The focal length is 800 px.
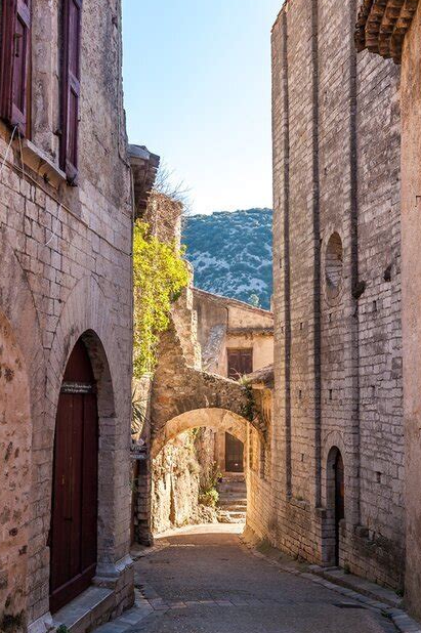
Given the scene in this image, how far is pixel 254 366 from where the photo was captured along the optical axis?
32052 mm

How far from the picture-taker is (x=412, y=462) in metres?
7.57

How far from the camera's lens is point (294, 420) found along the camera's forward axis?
588 inches

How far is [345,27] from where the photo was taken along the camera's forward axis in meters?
12.8

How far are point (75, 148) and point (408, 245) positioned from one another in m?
3.37

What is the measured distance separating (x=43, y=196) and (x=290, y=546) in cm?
1047

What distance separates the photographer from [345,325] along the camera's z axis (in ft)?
39.9

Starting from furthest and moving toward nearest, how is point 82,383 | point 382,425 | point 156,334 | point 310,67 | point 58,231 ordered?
point 156,334
point 310,67
point 382,425
point 82,383
point 58,231

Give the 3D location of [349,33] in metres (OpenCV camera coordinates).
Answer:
(2.18, -4.42, 12.60)

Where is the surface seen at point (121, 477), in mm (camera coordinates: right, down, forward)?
(-976, 1766, 8764)

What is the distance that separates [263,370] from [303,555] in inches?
213

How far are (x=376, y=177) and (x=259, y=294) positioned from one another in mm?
68470

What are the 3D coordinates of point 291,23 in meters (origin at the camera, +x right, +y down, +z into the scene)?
(1.59, -5.78, 15.90)

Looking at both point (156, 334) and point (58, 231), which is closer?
point (58, 231)

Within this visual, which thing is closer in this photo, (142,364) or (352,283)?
(352,283)

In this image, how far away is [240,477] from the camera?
3278 cm

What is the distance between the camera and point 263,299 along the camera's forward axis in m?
77.1

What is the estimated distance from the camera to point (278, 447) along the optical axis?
51.6 feet

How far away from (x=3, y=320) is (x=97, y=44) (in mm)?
3853

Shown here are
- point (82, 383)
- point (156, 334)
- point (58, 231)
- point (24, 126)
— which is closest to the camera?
point (24, 126)

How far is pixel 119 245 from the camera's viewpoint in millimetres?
8926

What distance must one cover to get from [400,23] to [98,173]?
10.8 feet

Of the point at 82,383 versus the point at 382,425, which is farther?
the point at 382,425
